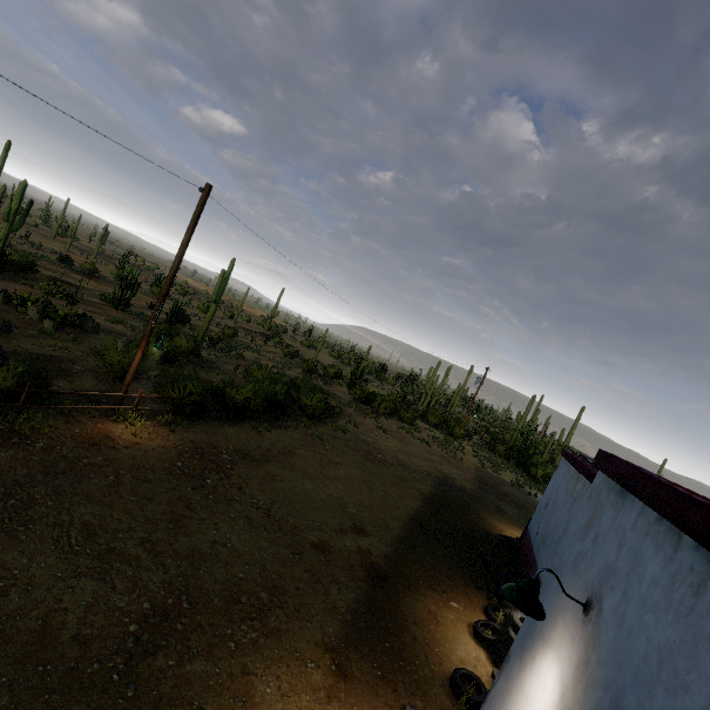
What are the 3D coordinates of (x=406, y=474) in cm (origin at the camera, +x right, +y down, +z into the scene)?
(249, 577, 1792)

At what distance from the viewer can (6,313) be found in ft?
59.1

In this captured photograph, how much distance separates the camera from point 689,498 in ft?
9.03

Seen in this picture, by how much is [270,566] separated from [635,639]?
21.9 feet

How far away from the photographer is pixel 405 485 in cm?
1616

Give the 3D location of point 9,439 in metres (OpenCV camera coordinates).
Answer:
(-7.75, 1.92, 8.59)

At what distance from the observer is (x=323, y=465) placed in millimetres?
14608

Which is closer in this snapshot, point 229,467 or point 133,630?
point 133,630

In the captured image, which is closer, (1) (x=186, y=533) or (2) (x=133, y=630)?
(2) (x=133, y=630)

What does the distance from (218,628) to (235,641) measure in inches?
13.0

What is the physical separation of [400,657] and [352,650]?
99cm

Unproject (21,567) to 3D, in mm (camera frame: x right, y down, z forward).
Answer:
(-4896, 3136, 5611)

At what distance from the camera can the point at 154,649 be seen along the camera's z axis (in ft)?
17.2

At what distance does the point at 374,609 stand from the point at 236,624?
3.07 meters

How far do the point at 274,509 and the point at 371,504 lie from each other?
420 cm

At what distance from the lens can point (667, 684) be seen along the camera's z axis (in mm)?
2284

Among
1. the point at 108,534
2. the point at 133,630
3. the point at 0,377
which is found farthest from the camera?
the point at 0,377

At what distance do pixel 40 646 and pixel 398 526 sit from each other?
925 centimetres

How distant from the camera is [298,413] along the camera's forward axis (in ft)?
70.8

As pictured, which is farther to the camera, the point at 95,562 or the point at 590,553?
the point at 95,562

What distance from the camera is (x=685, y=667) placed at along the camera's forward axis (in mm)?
2207

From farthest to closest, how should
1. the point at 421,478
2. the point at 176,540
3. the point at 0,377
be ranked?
the point at 421,478 > the point at 0,377 > the point at 176,540

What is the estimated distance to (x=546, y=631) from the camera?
4357 millimetres
